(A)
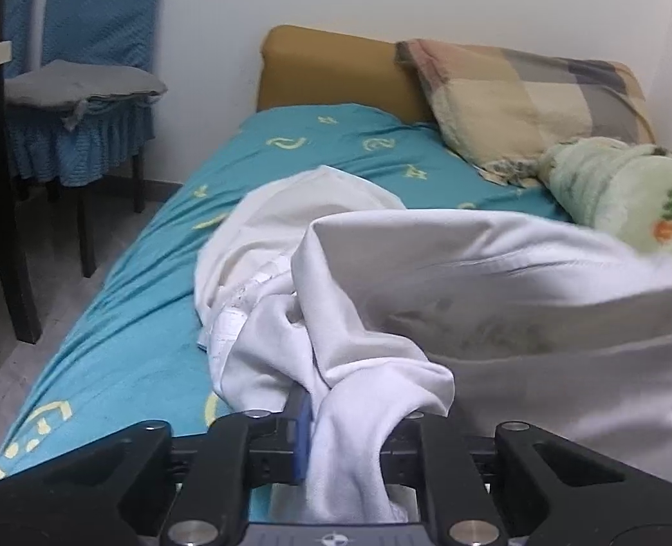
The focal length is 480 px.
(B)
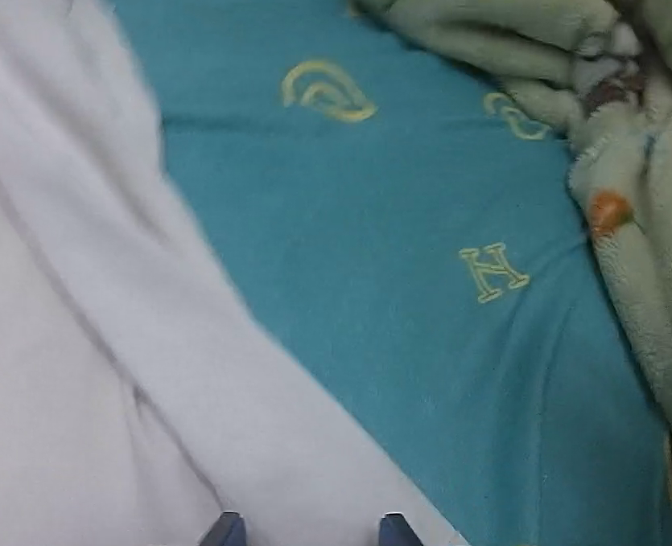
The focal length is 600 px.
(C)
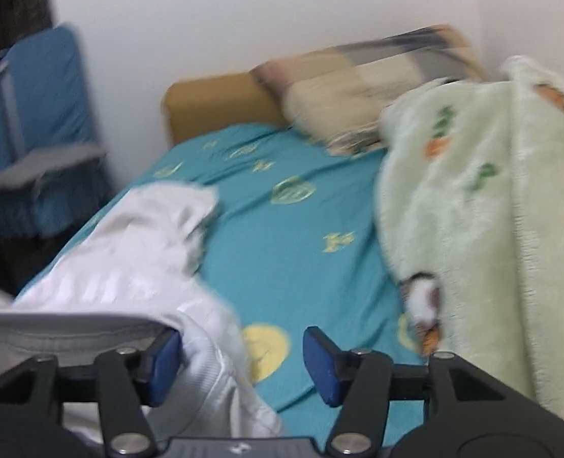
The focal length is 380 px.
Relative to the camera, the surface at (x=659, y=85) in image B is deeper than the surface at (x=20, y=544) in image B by 33.7 cm.
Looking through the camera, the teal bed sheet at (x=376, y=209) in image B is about 35.2 cm away.
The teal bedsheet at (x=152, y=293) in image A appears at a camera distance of 41.8 cm.
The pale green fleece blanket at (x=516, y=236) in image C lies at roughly 27.6 cm from the camera.
